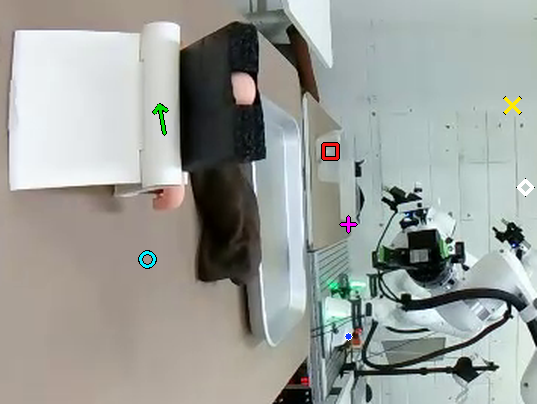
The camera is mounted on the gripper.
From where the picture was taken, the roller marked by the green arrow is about 0.3 meters away.
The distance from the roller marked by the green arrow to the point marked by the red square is 2.2 meters.
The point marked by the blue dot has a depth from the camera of 2.3 meters.
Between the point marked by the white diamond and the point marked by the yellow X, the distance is 0.6 meters.
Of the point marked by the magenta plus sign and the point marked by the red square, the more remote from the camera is the point marked by the magenta plus sign.
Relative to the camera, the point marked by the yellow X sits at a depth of 3.5 meters.
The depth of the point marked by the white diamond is 3.5 meters.
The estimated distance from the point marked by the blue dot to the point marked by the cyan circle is 1.9 meters.
